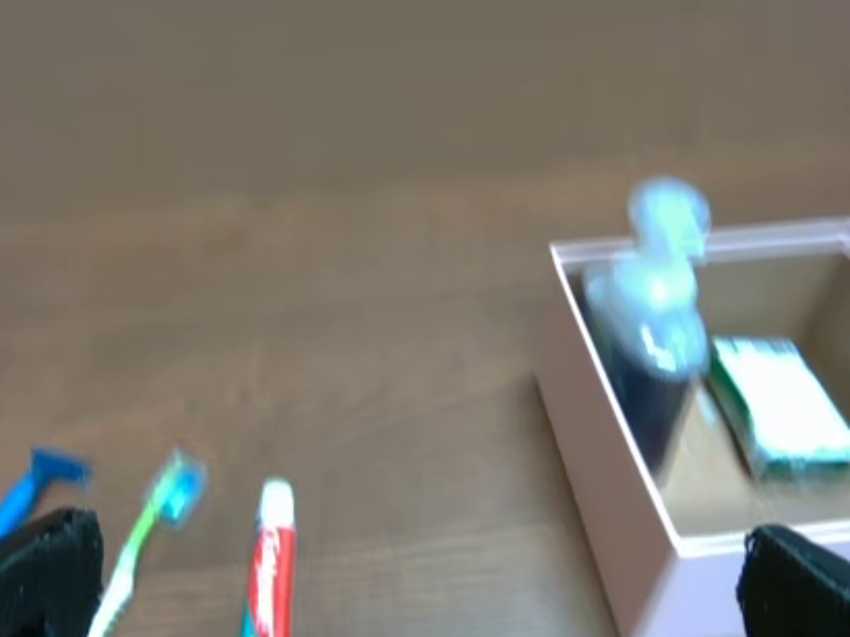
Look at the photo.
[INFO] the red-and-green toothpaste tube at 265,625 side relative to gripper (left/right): Left.
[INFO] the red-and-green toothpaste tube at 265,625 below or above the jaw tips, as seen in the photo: Below.
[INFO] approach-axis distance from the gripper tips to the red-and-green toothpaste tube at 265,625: 0.148 m.
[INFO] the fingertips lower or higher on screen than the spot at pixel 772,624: Higher.
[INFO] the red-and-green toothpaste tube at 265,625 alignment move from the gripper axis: 0.073 m left; 0.202 m down.
